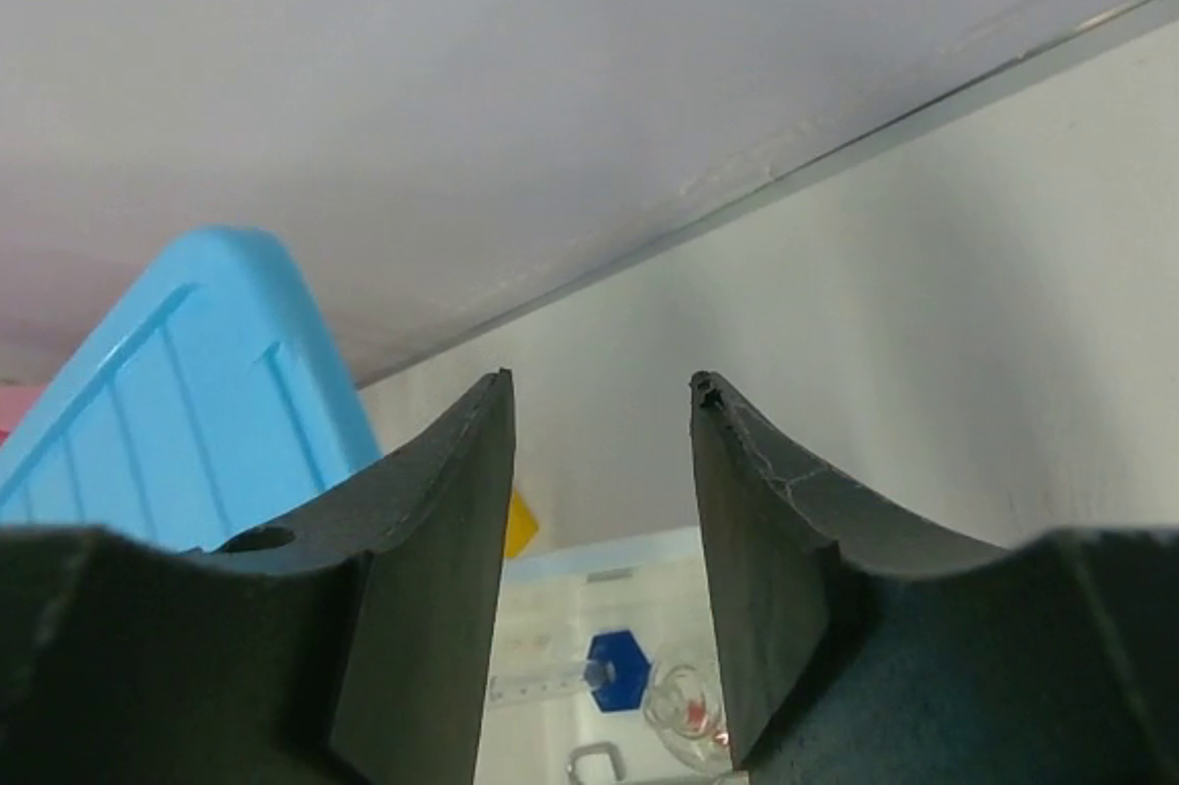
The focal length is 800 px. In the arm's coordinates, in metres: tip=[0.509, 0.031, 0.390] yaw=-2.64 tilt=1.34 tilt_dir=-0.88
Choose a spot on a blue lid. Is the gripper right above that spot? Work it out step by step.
Blue lid: pixel (207, 412)
Going straight down, the gripper lands at: (1049, 534)
Offset right in the picture ~ -0.202 m
Offset up in the picture ~ 0.030 m
Picture right, in the arm's axes = (cos(yaw), sin(yaw)) = (cos(-2.64), sin(-2.64)) = (-0.877, -0.481)
Picture up, in the arm's axes = (-sin(yaw), cos(yaw)) = (0.481, -0.877)
Move = offset right * picture right + offset up * picture up = -0.202 * (-0.877, -0.481) + 0.030 * (0.481, -0.877) = (0.192, 0.071) m
Goal = tip + move = (0.509, 0.031) + (0.192, 0.071) = (0.701, 0.102) m
Length of the move = sqrt(0.192**2 + 0.071**2) = 0.205 m
Lined up (within 0.02 m)? 0.205 >= 0.02, so no
